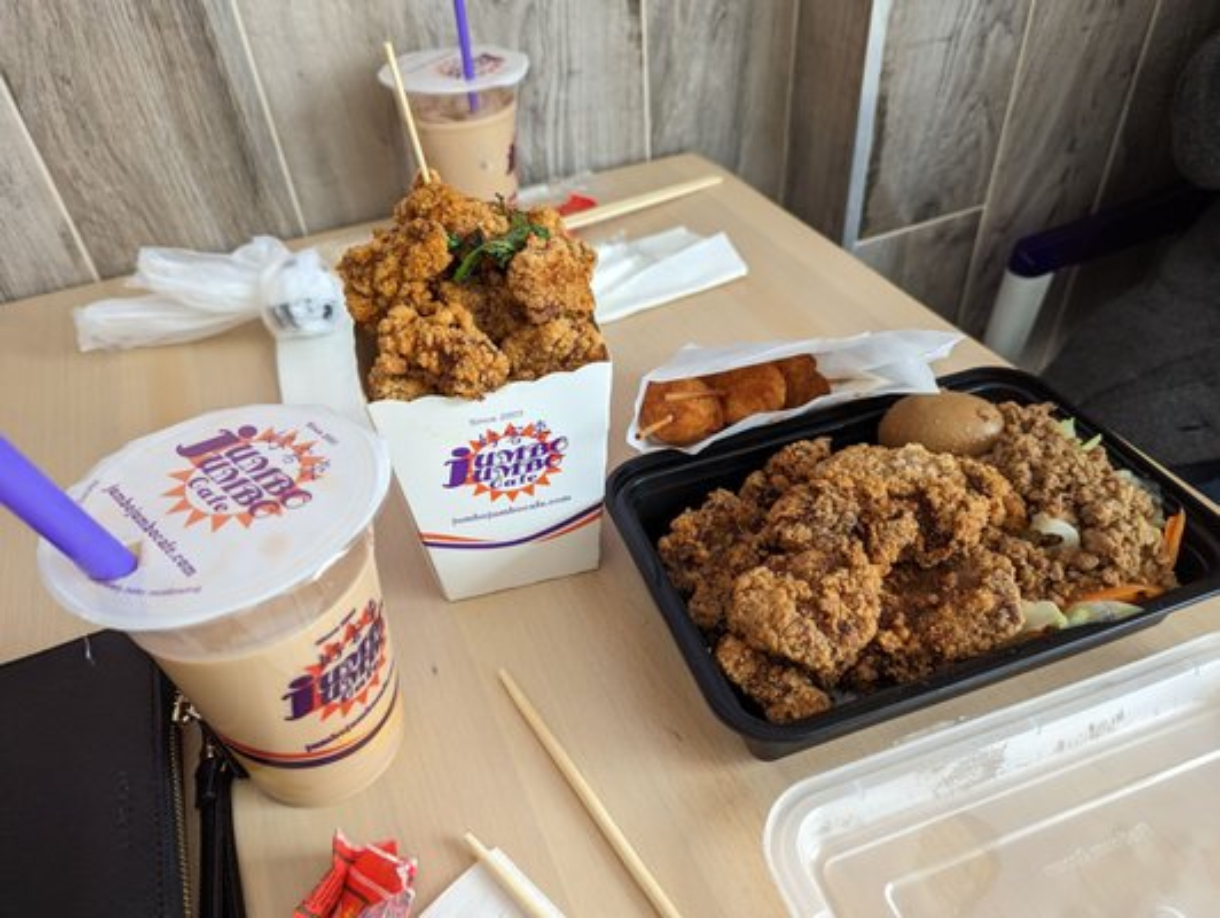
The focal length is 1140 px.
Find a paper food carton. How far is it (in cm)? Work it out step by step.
Position in the image: (505, 478)
Edge pixels: (418, 526), (608, 421)
Size in the image = √((608 − 418)² + (526 − 421)²) = 217 px
Real size ≈ 7.1 cm
Depth = focal length × real size ÷ size in the image = 1140 × 7.1 ÷ 217 = 37.3 cm
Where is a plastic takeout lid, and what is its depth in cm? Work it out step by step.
Position in the image: (223, 515)
Edge pixels: (49, 588), (384, 446)
Size in the image = √((384 − 49)² + (588 − 446)²) = 364 px
Real size ≈ 9.7 cm
Depth = focal length × real size ÷ size in the image = 1140 × 9.7 ÷ 364 = 30.4 cm
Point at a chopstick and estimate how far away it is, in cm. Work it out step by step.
Position in the image: (640, 200)
Edge pixels: (565, 223), (723, 177)
Size in the image = √((723 − 565)² + (223 − 177)²) = 165 px
Real size ≈ 8.9 cm
Depth = focal length × real size ÷ size in the image = 1140 × 8.9 ÷ 165 = 61.5 cm
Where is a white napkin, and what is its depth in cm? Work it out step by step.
Position in the image: (661, 269)
Edge pixels: (595, 288), (737, 253)
Size in the image = √((737 − 595)² + (288 − 253)²) = 146 px
Real size ≈ 7.4 cm
Depth = focal length × real size ÷ size in the image = 1140 × 7.4 ÷ 146 = 57.8 cm
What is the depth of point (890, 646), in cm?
35.7
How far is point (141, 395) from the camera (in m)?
0.519
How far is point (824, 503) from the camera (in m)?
0.379
